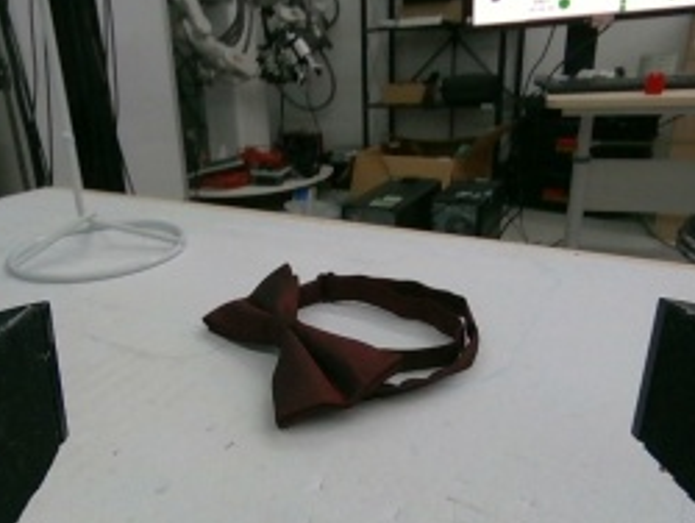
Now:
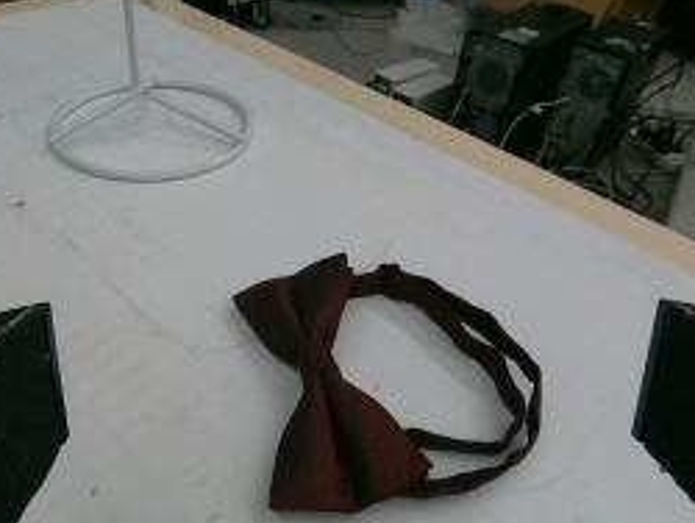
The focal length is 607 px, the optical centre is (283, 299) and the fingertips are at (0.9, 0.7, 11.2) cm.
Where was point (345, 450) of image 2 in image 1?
[329, 370]
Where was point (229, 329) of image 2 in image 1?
[204, 342]
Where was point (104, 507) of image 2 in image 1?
[127, 460]
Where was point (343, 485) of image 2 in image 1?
[334, 389]
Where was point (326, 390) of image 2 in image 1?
[300, 337]
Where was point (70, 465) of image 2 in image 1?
[88, 440]
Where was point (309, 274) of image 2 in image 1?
[263, 287]
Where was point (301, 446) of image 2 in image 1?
[291, 373]
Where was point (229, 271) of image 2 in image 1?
[194, 312]
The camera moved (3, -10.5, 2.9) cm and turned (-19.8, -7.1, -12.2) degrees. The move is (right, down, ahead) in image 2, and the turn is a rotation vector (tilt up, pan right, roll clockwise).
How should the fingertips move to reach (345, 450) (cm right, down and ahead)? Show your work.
Match in image 1: (329, 370)
Lens distortion: small
Without the rotation = (329, 370) rotated by (19.8, 7.1, 12.2) degrees = (414, 175)
Parallax in y = 175 - 450 = -275 px
Pixels from centre = 175 - 299 = -124 px
Depth = (focal length * move down - pixels from centre * move ahead) / parallax = (607 * (-10.5) - (-124) * 2.9) / (-275) = (-6373.5 - (-359.6)) / (-275) = -6013.9 / (-275) = 21.9 cm
Right of the camera = (x - centre x) * depth / focal length = (345 - 283) * 21.9 / 607 = 2.2 cm
Down from the camera = (y - centre y) * depth / focal length = (450 - 299) * 21.9 / 607 = 5.4 cm
From the fingertips = (right, down, depth) - fingertips = (2.2, 5.4, 21.9) - (0.9, 0.7, 11.2) = (1.3, 4.7, 10.7) cm
Between the fingers? no
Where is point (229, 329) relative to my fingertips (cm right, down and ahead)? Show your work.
Match in image 1: (204, 342)
Lens distortion: small
Without the rotation = (204, 342) rotated by (19.8, 7.1, 12.2) degrees = (294, 119)
Parallax in y = 119 - 329 = -210 px
Pixels from centre = 119 - 299 = -180 px
Depth = (focal length * move down - pixels from centre * move ahead) / parallax = (607 * (-10.5) - (-180) * 2.9) / (-210) = (-6373.5 - (-522)) / (-210) = -5851.5 / (-210) = 27.9 cm
Right of the camera = (x - centre x) * depth / focal length = (229 - 283) * 27.9 / 607 = -2.5 cm
Down from the camera = (y - centre y) * depth / focal length = (329 - 299) * 27.9 / 607 = 1.4 cm
From the fingertips = (right, down, depth) - fingertips = (-2.5, 1.4, 27.9) - (0.9, 0.7, 11.2) = (-3.4, 0.7, 16.7) cm
Between the fingers? no
